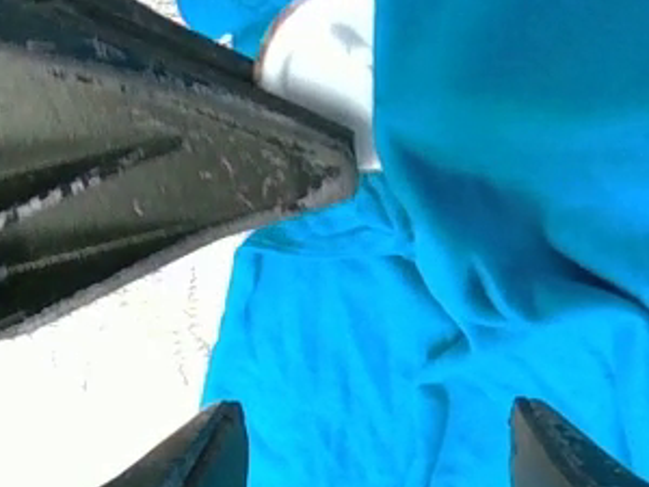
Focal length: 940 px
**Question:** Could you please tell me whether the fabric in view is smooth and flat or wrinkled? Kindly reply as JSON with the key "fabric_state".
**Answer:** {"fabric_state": "wrinkled"}

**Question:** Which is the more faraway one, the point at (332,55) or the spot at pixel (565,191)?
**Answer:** The spot at pixel (565,191)

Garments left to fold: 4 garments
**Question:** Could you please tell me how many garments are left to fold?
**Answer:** 4 garments

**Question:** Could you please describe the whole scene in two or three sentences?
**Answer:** Bright blue cloth with folds and creases covers much of the view, lying over a pale, brightly lit surface. A dark, scuffed, tapered object extends in from the upper left, and part of a rounded white item with a brownish rim is visible behind it near the top. Two dark gripper tips appear at the bottom left and bottom right.

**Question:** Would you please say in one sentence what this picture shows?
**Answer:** It shows a close view of rumpled bright blue fabric on a white surface, with a dark, worn-looking tapered object reaching in from the left and two dark gripper tips at the bottom edge.

